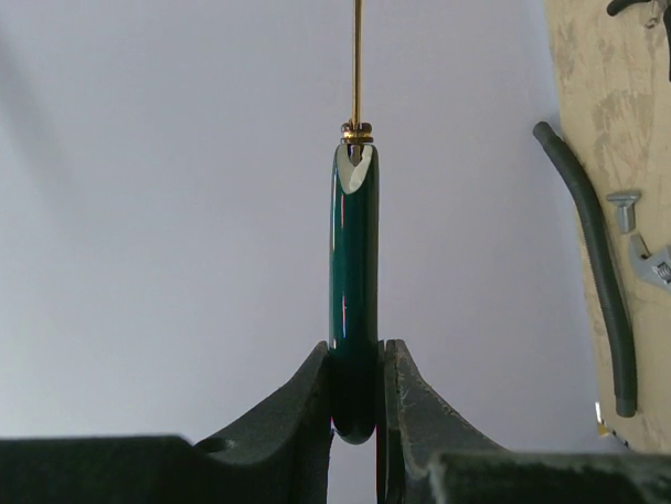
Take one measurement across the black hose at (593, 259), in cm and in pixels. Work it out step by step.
Physical span ≈ 34.0 cm
Edges: (556, 135), (636, 401)
Span in pixels = √((636 - 556)² + (401 - 135)²) = 278 px
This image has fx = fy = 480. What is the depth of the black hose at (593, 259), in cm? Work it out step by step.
Depth = focal length × physical span / span in pixels = 480 × 34.0 / 278 = 58.7 cm
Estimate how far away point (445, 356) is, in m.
0.679
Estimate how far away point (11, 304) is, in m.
0.596
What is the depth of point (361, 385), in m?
0.120
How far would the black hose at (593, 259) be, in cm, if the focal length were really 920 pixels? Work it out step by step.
Depth = focal length × physical span / span in pixels = 920 × 34.0 / 278 = 112.5 cm
